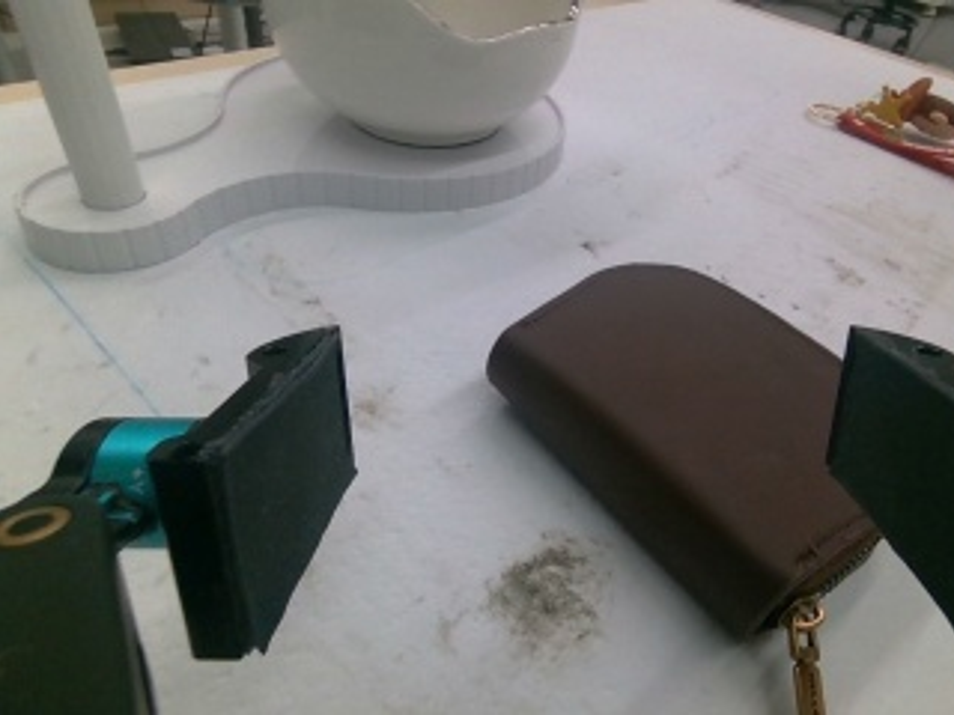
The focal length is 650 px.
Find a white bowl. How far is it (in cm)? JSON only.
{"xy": [430, 67], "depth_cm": 24.8}
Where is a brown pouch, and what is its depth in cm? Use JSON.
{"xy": [672, 388], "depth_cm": 17.8}
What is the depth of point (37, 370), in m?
0.18
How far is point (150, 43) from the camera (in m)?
1.92
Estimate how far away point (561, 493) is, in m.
0.18
